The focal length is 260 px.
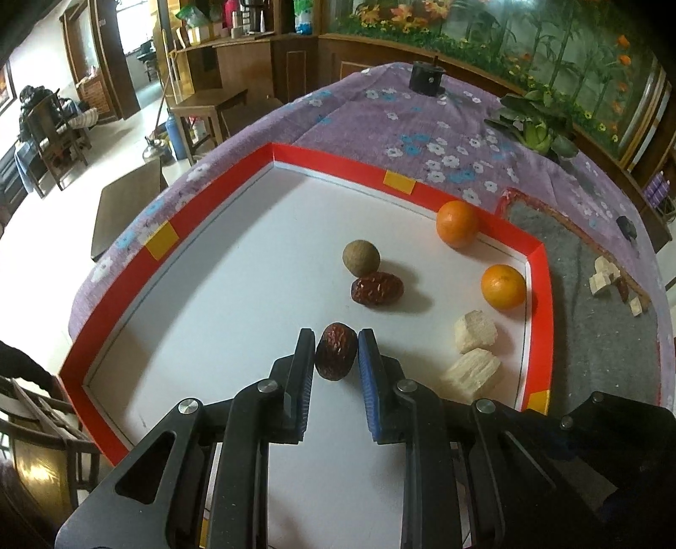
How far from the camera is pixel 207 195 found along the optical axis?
0.584 feet

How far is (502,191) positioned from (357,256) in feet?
0.730

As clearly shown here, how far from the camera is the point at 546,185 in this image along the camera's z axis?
0.891 ft

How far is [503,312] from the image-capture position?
15.5cm

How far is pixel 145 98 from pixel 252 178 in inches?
154.06

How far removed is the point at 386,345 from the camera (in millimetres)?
140

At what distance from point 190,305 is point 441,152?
30.6cm

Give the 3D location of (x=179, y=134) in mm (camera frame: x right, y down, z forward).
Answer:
(-972, -886, 1238)

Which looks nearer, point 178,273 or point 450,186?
point 178,273

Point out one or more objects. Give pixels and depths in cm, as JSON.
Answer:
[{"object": "tray", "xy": [538, 295], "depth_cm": 14.8}, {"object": "tablecloth", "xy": [401, 122], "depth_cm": 30.6}]

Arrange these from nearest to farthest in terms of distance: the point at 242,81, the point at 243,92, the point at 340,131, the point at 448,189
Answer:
the point at 448,189 < the point at 340,131 < the point at 243,92 < the point at 242,81

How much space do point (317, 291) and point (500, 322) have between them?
12.7 centimetres

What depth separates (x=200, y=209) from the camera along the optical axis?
175 millimetres

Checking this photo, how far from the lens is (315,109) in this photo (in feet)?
0.983

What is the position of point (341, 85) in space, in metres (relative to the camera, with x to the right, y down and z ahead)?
(0.011, -0.321, 0.353)

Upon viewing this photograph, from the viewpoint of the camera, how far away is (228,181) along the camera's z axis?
19.2 centimetres

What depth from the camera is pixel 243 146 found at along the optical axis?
0.794ft

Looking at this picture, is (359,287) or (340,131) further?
(340,131)
